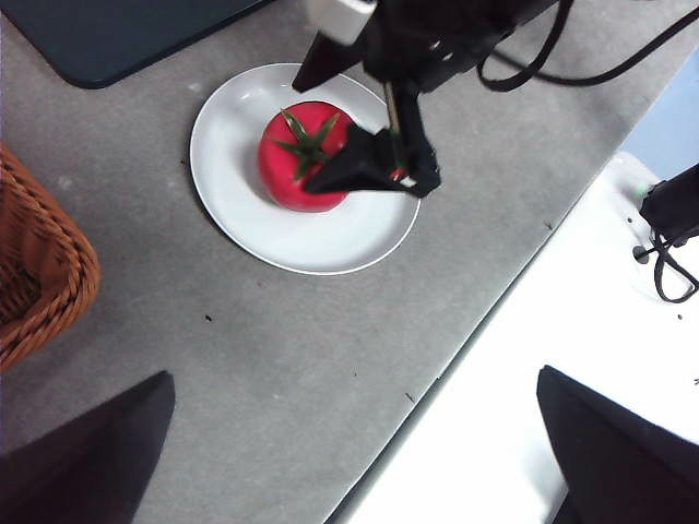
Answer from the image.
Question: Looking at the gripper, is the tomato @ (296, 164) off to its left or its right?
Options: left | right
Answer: left

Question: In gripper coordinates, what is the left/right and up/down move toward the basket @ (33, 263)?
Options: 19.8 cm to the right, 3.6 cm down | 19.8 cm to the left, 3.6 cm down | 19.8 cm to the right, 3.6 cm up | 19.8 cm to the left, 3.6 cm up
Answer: 19.8 cm to the left, 3.6 cm down

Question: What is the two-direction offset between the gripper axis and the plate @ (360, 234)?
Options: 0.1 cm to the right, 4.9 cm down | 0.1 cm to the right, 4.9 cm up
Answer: 0.1 cm to the right, 4.9 cm down

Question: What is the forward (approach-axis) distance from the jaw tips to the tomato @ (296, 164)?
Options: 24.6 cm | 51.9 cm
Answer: 24.6 cm

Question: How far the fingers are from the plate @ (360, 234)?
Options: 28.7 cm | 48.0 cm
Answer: 28.7 cm

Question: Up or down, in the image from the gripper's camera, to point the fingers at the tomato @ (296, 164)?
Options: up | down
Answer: up

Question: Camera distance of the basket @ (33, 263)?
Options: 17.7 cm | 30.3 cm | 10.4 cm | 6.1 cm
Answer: 30.3 cm

